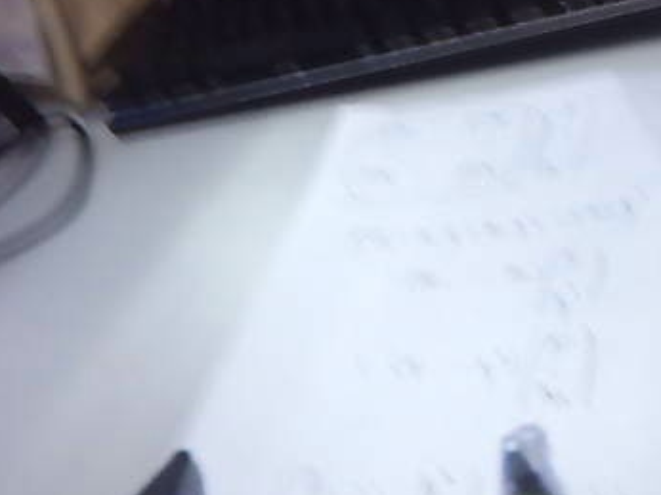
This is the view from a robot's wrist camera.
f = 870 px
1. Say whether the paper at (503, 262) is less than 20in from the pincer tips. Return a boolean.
true
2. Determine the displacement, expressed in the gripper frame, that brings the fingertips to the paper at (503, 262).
1.3in to the right; 5.8in down; 8.0in forward
